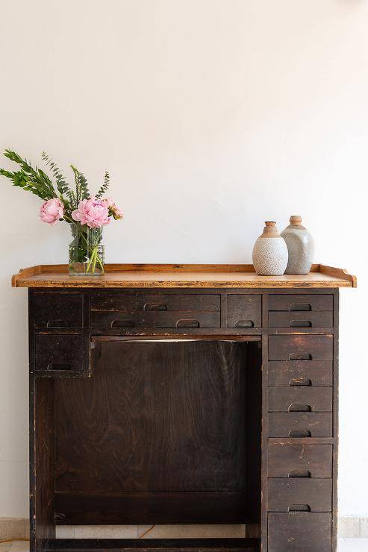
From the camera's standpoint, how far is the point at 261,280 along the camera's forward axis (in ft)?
6.22

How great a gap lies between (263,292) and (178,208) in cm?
63

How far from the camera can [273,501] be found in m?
1.97

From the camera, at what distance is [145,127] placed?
2322mm

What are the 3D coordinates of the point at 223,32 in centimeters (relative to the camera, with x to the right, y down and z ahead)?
(17, -105, 230)

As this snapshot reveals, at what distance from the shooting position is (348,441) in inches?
94.0

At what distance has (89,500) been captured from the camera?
2.38 m

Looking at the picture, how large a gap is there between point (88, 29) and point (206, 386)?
5.35ft

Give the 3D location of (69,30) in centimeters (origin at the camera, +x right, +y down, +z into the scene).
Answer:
(-49, -105, 229)

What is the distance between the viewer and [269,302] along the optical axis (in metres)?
1.94

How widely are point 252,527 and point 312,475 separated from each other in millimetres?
434

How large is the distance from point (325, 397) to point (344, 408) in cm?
48

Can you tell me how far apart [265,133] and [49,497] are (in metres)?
1.81

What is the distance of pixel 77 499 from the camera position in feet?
7.79

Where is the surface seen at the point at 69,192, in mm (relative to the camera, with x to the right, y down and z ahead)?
(-454, -331, 2131)

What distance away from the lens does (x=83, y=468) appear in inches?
93.3

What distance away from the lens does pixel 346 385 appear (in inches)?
94.0

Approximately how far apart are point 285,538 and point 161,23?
213 centimetres
